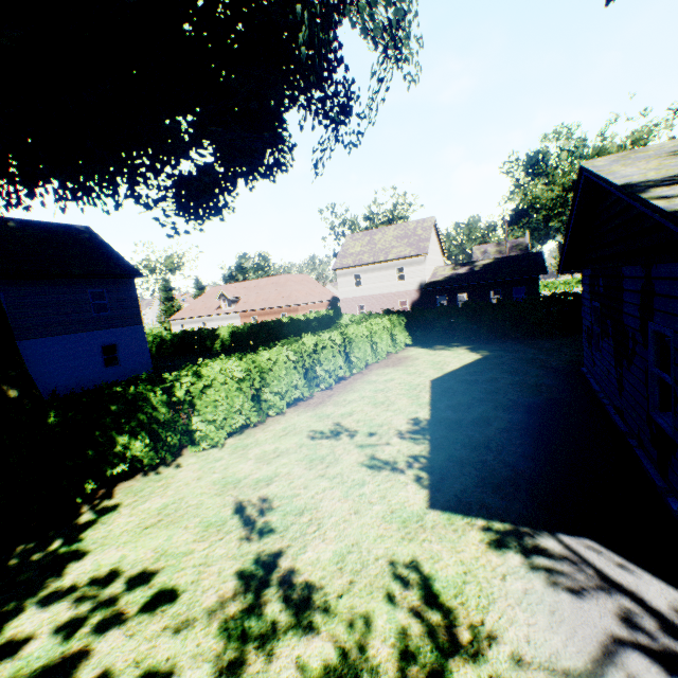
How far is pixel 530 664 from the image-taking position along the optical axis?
3260 millimetres

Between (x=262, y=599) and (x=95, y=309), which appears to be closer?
(x=262, y=599)

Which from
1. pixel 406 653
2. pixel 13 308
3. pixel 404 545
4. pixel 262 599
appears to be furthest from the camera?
pixel 13 308

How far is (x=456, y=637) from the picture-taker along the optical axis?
3600 millimetres

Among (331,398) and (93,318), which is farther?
(93,318)

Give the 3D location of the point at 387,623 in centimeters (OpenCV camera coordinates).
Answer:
(55, 322, 384)

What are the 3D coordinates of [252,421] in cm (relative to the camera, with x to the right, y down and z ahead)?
(-263, 250, 1033)

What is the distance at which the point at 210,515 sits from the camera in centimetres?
632

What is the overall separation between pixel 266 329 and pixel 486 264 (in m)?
23.3

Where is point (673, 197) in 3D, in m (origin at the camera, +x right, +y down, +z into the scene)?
(3.40, -1.44, 3.45)

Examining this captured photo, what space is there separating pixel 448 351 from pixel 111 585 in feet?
55.7

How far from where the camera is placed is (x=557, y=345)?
16719mm

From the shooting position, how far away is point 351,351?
15.7 meters

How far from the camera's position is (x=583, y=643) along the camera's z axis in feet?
11.1

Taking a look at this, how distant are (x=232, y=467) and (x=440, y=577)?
538cm

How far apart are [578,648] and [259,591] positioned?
3623 millimetres

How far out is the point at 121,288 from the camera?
22781 millimetres

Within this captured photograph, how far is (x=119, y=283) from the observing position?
22.7m

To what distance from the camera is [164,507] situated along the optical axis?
6754 mm

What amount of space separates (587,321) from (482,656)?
35.1ft

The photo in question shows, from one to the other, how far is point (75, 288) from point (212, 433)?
58.2 ft

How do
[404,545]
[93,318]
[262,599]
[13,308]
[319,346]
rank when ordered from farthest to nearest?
[93,318] > [13,308] > [319,346] > [404,545] > [262,599]

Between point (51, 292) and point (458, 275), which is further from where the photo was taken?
point (458, 275)
